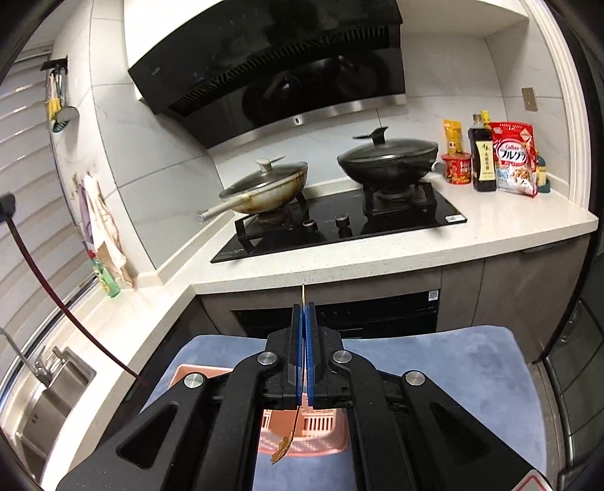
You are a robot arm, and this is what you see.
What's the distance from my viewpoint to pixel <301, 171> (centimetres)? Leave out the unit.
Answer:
70.7
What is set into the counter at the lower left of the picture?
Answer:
A metal sink
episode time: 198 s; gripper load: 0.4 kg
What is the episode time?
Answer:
198 s
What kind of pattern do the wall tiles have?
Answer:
They are pale with faint grey marble-like veins.
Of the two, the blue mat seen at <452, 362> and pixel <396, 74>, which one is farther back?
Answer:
pixel <396, 74>
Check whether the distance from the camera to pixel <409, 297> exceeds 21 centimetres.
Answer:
Yes.
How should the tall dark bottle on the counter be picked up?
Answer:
Grip it around the body and keep it upright so that nothing spills.
